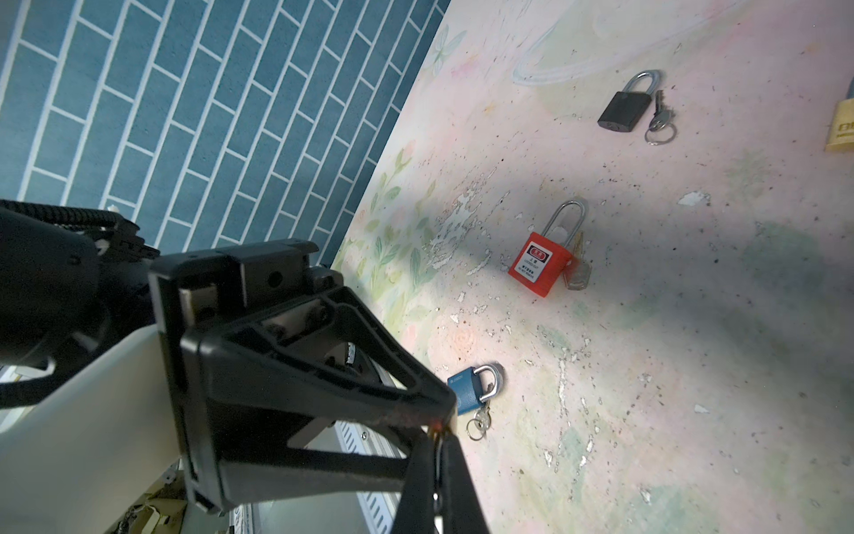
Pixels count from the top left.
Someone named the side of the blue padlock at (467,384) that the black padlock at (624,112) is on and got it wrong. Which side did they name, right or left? Left
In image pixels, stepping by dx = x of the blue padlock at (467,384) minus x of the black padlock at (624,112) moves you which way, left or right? Left
